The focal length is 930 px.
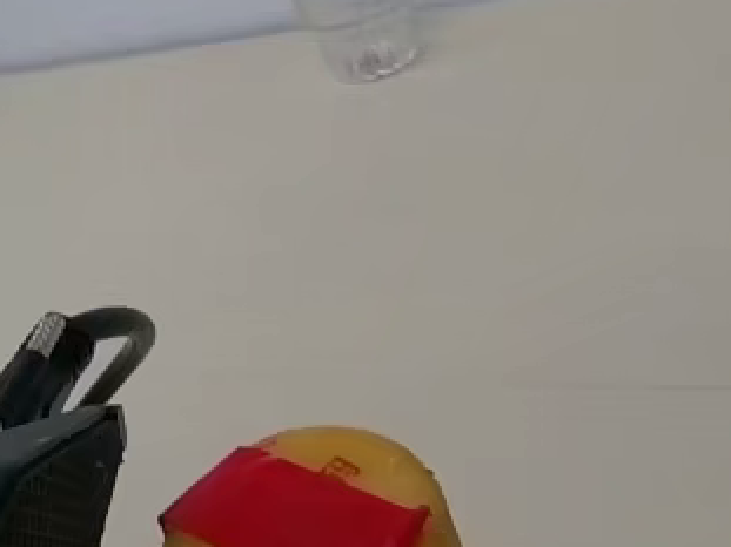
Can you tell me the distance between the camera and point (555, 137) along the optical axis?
1.571 ft

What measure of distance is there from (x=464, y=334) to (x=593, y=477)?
9.4 centimetres

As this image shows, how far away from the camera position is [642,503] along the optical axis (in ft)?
0.928

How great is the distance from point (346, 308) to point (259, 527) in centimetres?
32.3

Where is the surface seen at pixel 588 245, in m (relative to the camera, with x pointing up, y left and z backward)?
(0.011, -0.095, -0.400)

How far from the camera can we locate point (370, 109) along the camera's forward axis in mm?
563

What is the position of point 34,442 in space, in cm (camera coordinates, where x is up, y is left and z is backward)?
(-1.5, 3.0, -8.2)

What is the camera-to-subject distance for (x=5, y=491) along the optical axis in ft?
0.234

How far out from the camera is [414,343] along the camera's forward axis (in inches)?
14.85

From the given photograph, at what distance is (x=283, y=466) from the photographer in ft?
0.301

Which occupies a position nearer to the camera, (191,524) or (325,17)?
(191,524)

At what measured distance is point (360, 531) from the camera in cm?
8.3

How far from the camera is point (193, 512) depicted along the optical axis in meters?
0.091

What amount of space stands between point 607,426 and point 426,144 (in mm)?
237

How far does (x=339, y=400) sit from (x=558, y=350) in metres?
0.085

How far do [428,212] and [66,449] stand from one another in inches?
15.00

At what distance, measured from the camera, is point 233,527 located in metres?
0.088

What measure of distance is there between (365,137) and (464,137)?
6.2 centimetres

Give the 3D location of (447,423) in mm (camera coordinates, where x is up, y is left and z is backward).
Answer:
(-55, -30, -336)
